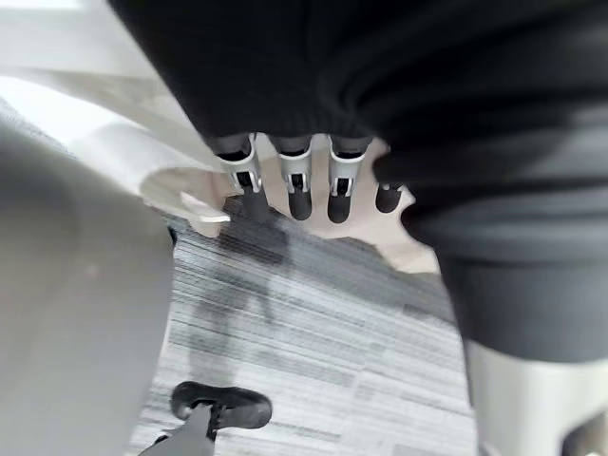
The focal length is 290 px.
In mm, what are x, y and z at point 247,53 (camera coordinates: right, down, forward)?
(-14, -39, 62)

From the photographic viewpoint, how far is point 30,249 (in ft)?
0.398

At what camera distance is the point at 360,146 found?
126mm

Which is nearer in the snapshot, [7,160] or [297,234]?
[7,160]

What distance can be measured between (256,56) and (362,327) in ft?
2.188

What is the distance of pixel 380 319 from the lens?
68.0cm

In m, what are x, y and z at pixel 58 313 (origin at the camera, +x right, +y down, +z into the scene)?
(-0.109, 0.032, 0.123)

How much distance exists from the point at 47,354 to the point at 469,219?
15.7cm

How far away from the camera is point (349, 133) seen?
0.084 m

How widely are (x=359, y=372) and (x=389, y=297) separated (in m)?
0.186

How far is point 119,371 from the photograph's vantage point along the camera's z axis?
148 mm

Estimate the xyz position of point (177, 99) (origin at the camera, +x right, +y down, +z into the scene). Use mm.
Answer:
(-38, -39, 82)

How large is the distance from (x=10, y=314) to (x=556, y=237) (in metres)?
0.169

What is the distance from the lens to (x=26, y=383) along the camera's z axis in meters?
0.104

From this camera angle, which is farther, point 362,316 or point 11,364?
point 362,316

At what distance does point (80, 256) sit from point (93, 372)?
0.055 m

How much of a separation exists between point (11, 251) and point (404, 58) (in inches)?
6.17

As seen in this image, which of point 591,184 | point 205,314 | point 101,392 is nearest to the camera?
point 591,184

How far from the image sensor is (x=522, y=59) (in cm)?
4.5

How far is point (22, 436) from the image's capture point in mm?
100

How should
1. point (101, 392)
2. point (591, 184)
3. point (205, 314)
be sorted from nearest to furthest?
point (591, 184)
point (101, 392)
point (205, 314)

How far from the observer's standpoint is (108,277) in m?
0.151
